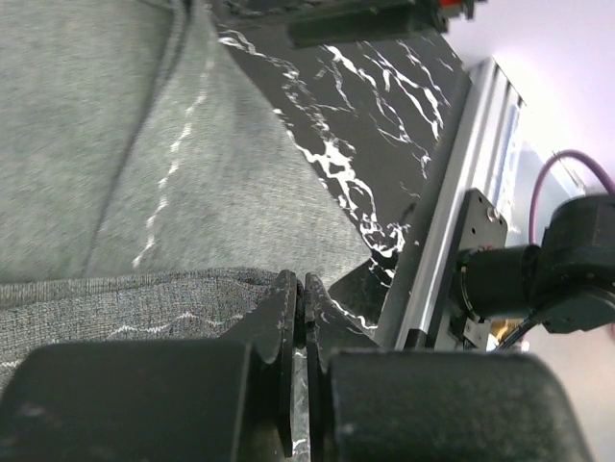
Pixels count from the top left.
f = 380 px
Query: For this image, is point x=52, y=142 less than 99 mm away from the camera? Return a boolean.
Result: false
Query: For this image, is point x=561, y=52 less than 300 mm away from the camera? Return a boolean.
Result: false
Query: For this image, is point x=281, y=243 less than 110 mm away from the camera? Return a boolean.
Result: false
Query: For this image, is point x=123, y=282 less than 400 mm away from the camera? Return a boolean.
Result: true
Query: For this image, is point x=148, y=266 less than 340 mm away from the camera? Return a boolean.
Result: true
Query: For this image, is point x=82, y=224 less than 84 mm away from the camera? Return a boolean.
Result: false
